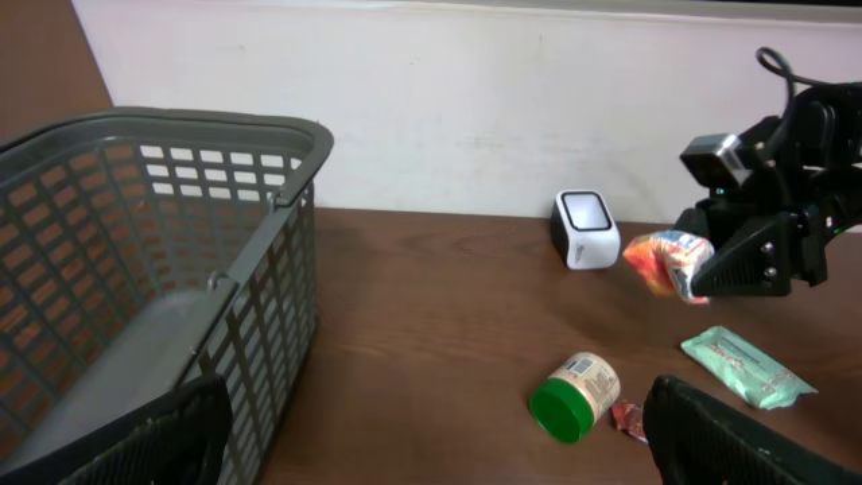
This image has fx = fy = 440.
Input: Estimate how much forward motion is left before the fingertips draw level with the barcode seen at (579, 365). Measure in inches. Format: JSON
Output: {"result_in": 12.1}
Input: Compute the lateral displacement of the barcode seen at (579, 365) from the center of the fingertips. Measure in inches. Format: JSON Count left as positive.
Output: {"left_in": -6.4}
